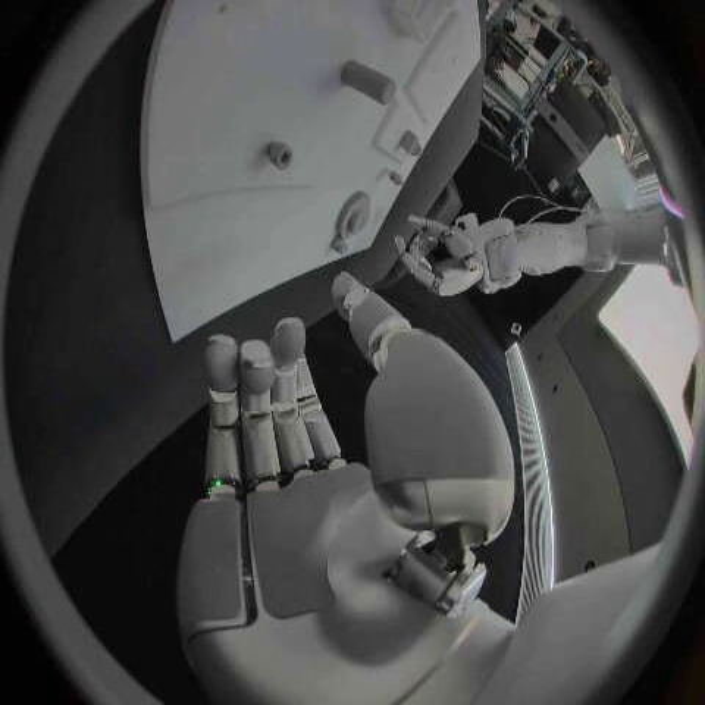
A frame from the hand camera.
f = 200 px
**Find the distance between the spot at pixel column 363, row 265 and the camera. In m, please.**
I'd say 0.481 metres.

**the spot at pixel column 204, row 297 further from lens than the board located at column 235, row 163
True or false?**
true

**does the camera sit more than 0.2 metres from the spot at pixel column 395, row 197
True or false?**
true

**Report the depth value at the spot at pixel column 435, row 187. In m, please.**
The camera is 0.491 metres from the spot at pixel column 435, row 187.

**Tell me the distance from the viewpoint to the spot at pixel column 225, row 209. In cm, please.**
The depth is 10.6 centimetres.

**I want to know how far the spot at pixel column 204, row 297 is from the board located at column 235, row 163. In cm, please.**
9.7 centimetres

